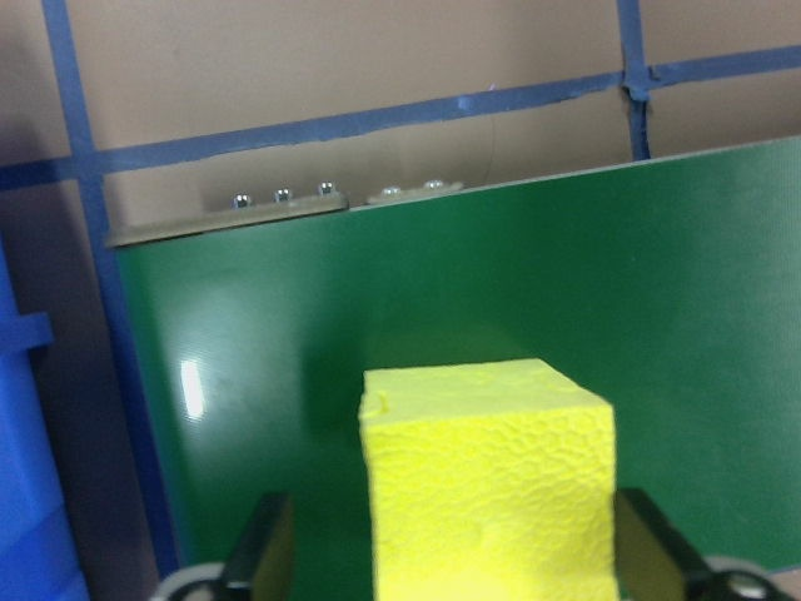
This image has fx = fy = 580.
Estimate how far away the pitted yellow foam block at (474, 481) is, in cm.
14.5
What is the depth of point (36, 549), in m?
0.227
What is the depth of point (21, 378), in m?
0.232
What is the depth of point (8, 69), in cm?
25.5
